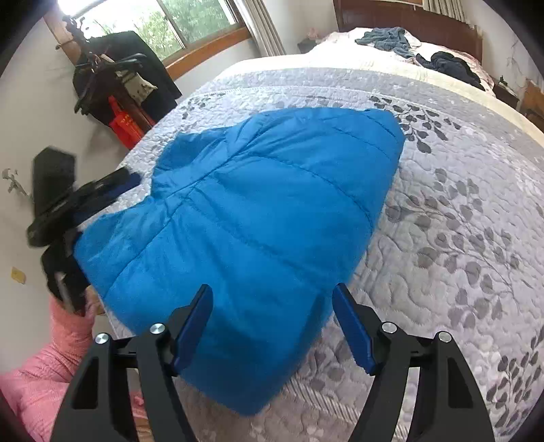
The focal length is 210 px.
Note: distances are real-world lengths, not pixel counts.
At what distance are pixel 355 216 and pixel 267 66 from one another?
2.359 feet

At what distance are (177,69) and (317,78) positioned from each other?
1.30 m

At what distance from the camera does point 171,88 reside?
923 mm

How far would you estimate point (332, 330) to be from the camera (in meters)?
0.18

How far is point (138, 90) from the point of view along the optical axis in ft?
2.50

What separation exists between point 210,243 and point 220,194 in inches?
1.60

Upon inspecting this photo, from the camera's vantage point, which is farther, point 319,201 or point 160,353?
point 319,201

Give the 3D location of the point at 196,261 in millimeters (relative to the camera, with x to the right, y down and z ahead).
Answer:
(-52, 20, 135)

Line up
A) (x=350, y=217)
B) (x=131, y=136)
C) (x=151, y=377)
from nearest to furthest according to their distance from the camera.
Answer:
(x=151, y=377) < (x=350, y=217) < (x=131, y=136)

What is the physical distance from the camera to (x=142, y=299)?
124 millimetres

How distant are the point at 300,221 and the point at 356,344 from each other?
0.08 m

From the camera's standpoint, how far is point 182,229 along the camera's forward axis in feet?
0.49

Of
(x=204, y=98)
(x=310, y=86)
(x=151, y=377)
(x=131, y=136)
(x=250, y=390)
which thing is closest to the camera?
(x=151, y=377)

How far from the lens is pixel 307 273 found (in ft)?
0.42

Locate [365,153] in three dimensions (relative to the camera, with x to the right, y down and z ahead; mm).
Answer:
(80, -67, 157)

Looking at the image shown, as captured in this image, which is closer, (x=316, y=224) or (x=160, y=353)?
(x=160, y=353)

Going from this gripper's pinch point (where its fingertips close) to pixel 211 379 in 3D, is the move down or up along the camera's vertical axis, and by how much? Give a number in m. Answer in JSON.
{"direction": "down", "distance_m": 0.060}

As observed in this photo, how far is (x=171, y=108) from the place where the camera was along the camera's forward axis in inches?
38.86

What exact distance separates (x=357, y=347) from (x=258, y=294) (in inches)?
2.64

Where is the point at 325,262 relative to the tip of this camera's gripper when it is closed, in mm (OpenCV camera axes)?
(33, -17, 1)

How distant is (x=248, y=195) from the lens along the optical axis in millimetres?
150

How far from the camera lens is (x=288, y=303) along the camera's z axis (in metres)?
0.12

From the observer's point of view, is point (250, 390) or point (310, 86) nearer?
point (250, 390)

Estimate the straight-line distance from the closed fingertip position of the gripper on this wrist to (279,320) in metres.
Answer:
0.02

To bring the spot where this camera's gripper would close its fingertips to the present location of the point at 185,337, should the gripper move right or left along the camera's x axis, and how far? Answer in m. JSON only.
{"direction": "left", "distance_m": 0.036}

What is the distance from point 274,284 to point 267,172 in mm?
83

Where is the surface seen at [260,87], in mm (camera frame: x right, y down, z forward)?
(-32, -401, 480)
